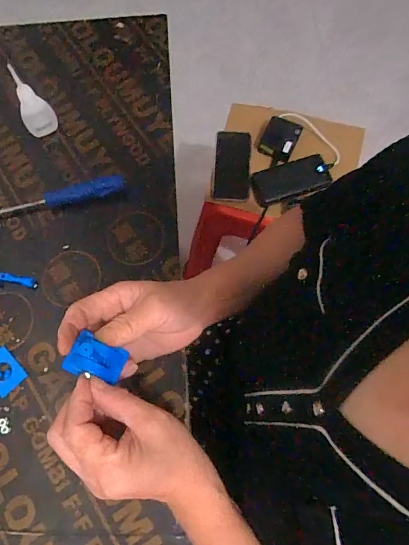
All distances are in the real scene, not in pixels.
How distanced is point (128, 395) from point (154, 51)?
0.430m

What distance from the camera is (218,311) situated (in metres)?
0.376

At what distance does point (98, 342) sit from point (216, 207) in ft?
1.840

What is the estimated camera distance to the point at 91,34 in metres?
0.496

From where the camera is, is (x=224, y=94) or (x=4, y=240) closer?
(x=4, y=240)

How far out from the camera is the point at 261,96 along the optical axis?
4.955ft

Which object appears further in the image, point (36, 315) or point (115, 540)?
point (36, 315)

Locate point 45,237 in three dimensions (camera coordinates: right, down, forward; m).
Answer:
(-0.177, -0.039, 0.409)

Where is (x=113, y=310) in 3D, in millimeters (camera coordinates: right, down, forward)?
(-81, 33, 325)

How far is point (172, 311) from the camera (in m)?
0.322

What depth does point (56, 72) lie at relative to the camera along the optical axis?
0.479 meters

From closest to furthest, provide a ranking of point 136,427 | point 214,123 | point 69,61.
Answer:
point 136,427, point 69,61, point 214,123

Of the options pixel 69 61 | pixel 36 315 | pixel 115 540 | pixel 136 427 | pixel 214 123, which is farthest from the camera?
pixel 214 123

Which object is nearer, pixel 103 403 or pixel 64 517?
pixel 103 403

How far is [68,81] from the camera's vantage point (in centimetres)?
47.8

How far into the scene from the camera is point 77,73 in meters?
0.479

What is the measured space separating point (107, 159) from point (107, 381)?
0.876ft

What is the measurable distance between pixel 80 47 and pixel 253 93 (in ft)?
3.759

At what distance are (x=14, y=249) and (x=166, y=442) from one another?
10.80 inches

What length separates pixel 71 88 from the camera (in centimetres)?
47.5

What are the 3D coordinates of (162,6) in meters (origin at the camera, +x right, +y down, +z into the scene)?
(-0.203, -1.263, 1.807)

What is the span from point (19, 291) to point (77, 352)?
5.66 inches

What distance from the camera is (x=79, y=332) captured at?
0.306 m
